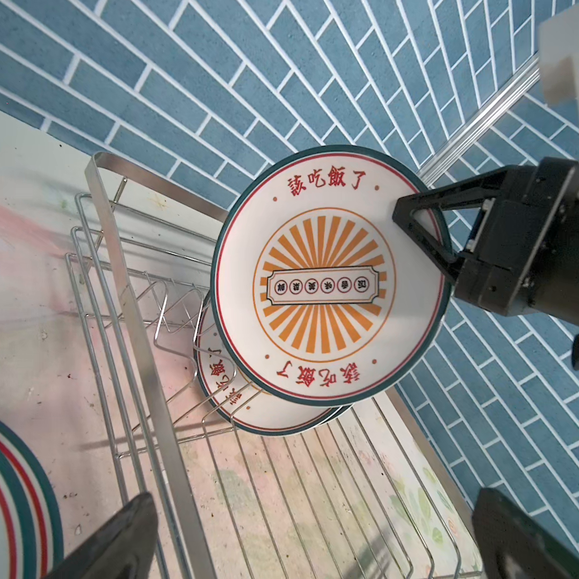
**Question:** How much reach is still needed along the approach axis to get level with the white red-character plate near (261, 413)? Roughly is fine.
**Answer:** Estimated 17 centimeters.

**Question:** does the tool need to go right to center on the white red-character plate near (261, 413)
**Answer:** No

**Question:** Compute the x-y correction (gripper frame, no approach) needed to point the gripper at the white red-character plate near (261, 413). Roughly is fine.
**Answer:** Go 5 centimeters left and 12 centimeters down.

